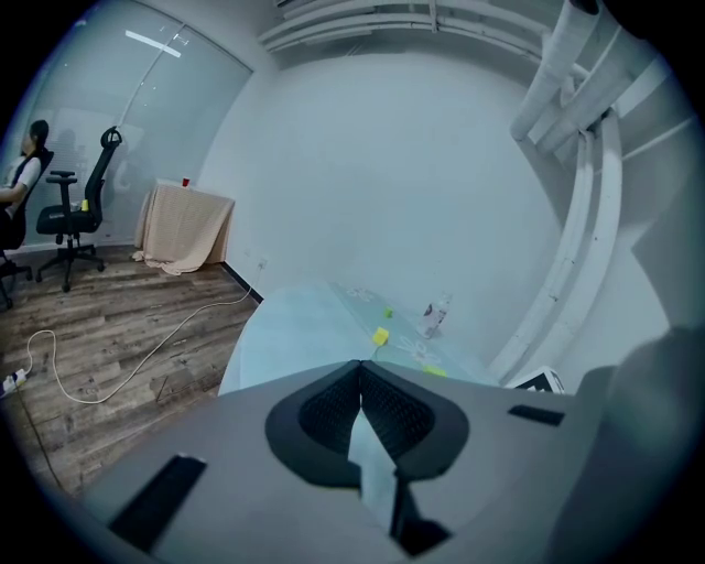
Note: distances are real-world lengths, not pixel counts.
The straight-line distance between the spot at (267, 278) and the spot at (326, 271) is 608mm.
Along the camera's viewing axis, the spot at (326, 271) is 1096mm out.
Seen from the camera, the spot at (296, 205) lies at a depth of 1136mm.
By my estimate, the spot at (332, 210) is 1038mm from the camera.
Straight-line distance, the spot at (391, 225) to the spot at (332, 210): 406mm.
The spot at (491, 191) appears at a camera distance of 689mm.
